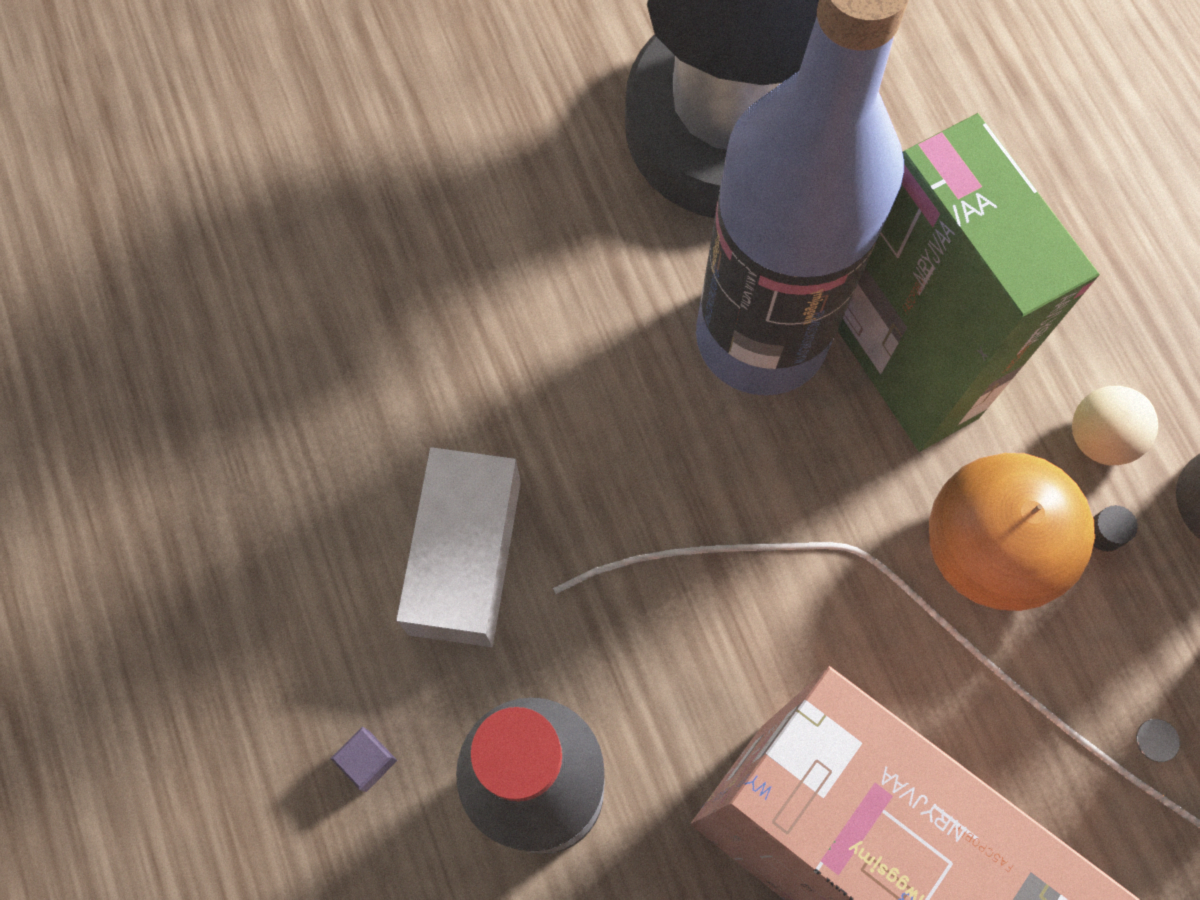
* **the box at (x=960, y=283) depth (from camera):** 0.56m
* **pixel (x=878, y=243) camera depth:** 0.62m
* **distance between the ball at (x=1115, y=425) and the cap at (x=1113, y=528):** 0.05m
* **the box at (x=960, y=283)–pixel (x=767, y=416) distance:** 0.17m
